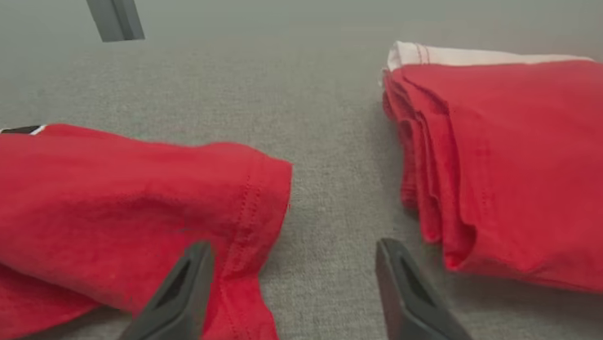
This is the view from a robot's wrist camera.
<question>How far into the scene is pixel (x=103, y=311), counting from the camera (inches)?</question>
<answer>6.4 inches</answer>
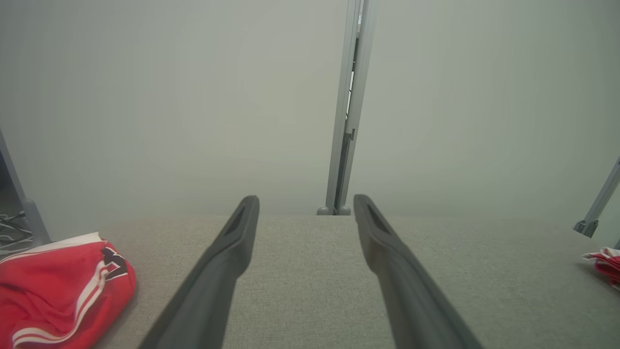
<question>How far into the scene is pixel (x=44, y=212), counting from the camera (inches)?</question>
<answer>29.2 inches</answer>
